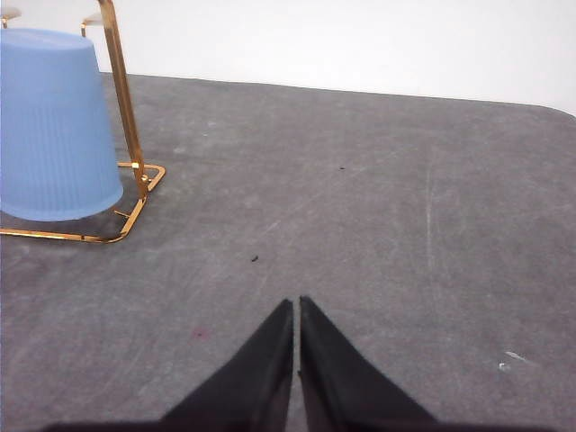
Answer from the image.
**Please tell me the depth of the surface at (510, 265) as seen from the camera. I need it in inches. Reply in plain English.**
The surface at (510, 265) sits about 12.8 inches away.

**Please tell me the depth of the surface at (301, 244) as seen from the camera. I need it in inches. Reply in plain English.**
The surface at (301, 244) sits about 13.0 inches away.

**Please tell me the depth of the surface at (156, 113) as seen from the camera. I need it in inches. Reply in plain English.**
The surface at (156, 113) sits about 21.5 inches away.

